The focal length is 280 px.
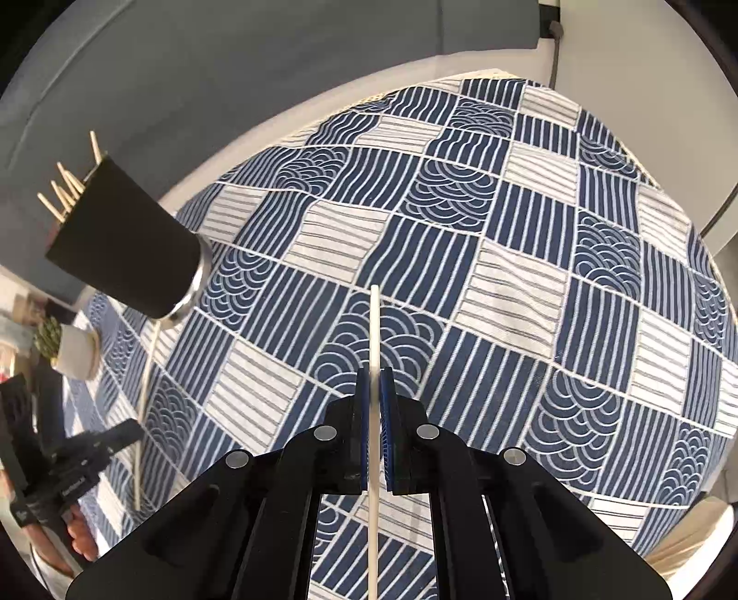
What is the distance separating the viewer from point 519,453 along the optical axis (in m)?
0.065

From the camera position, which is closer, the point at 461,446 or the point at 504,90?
the point at 461,446

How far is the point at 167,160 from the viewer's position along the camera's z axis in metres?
0.308

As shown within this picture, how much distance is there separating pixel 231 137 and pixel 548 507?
0.492 metres

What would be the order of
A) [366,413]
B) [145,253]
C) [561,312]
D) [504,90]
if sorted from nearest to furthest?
[366,413] → [561,312] → [145,253] → [504,90]

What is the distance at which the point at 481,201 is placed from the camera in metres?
0.213

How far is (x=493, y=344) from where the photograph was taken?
17.2 cm

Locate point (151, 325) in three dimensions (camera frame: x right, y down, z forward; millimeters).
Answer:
(-252, 21, 258)

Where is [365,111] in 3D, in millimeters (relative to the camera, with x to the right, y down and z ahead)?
(-4, -241, 290)

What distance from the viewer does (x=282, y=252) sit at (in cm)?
24.1

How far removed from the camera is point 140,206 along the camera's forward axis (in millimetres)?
175

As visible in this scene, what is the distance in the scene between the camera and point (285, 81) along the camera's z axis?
0.296 metres

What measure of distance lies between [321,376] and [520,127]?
12.66 inches

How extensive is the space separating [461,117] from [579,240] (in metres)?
0.191

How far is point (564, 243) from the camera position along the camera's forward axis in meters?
0.182

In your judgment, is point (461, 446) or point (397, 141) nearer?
point (461, 446)

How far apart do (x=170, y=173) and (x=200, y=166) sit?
5.2cm

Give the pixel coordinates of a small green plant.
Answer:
(76, 350)
